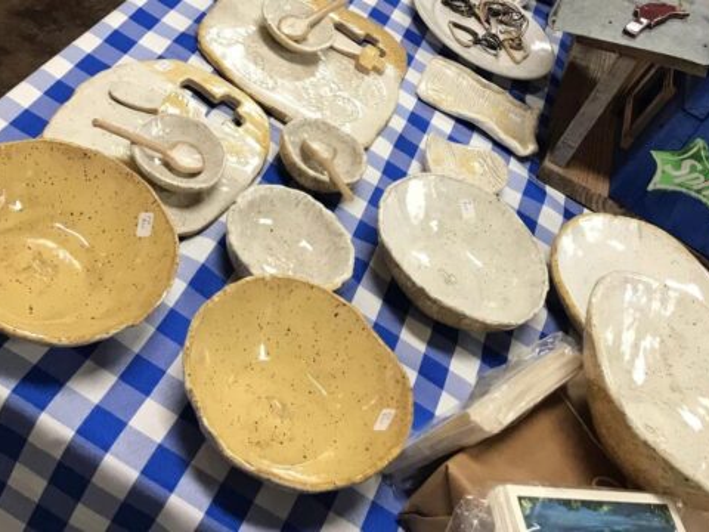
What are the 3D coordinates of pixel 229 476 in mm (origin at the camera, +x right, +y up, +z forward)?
(-151, -255, 883)

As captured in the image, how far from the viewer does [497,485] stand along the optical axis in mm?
830

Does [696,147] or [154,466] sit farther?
[696,147]

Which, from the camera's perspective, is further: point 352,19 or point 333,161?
point 352,19

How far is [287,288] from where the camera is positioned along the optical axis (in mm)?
976

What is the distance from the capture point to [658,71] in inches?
61.0

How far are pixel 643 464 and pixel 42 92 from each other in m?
1.02

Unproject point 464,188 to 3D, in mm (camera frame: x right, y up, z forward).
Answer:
(201, 141, 1314)

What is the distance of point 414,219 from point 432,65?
52 centimetres

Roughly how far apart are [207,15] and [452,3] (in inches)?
25.9

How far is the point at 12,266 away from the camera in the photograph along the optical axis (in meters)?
0.93

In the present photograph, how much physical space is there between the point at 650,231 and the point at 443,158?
1.42 feet

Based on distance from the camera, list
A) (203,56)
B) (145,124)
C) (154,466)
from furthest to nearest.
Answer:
1. (203,56)
2. (145,124)
3. (154,466)

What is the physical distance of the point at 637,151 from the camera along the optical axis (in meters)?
1.45

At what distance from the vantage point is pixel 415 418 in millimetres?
1058

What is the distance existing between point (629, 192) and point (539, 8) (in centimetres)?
74

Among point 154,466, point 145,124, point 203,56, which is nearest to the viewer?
point 154,466

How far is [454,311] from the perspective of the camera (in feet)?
3.63

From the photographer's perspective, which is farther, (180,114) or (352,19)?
(352,19)

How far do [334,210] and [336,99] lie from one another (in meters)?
0.28

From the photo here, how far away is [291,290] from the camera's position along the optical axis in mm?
979

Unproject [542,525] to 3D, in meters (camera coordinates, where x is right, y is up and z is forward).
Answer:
(0.20, -0.28, 0.78)

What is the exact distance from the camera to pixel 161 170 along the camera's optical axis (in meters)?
1.09
